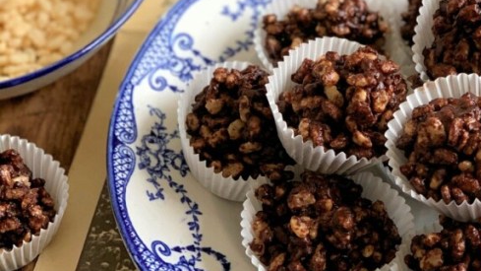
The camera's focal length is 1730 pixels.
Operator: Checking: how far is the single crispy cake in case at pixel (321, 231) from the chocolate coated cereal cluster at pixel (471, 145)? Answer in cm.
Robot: 6.3 cm.
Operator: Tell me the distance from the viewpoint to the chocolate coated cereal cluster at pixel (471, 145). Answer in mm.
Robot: 609 mm.
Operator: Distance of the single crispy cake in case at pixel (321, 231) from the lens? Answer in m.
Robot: 0.619 m.
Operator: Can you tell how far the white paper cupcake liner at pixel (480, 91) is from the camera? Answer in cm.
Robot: 63.5 cm.
